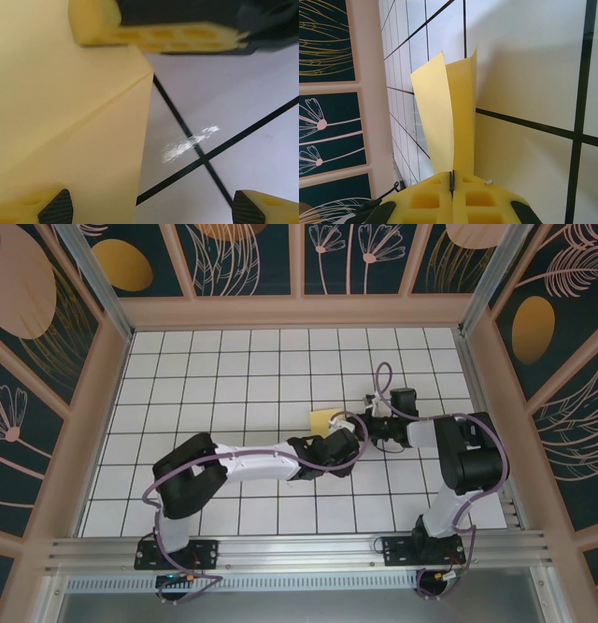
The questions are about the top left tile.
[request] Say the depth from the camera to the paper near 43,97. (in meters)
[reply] 0.100
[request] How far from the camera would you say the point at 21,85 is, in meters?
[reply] 0.101
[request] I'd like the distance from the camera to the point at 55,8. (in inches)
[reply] 4.0
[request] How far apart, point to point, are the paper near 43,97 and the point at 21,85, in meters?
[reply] 0.011
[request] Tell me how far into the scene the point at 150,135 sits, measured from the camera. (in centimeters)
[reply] 14.7
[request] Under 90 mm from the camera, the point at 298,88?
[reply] nope
